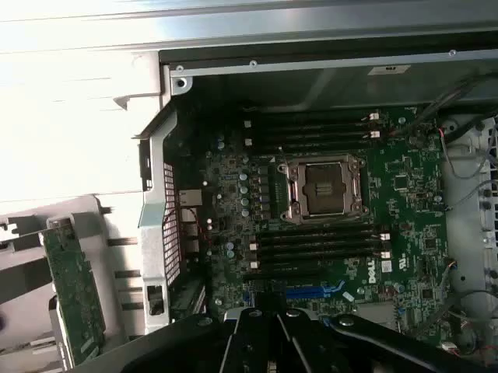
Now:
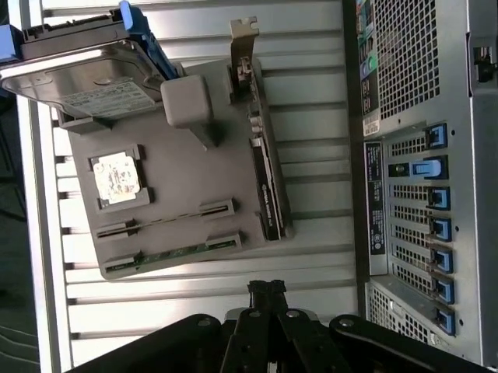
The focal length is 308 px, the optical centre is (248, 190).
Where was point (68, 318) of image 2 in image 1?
out of view
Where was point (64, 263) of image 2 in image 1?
out of view
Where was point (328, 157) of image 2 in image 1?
hidden
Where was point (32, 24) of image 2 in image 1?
out of view
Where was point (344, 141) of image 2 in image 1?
hidden
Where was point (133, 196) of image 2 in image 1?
out of view
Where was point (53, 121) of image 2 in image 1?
out of view
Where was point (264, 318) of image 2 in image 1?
on the gripper
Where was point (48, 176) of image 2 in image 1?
out of view
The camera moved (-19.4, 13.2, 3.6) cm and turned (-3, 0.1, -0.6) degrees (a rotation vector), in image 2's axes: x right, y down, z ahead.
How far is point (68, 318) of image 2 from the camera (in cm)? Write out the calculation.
Match in image 1: out of view, so can't triangulate
Depth by eye ≈ 34.2 cm
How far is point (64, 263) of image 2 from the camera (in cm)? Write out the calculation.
Match in image 1: out of view, so can't triangulate
Depth by eye ≈ 34.1 cm
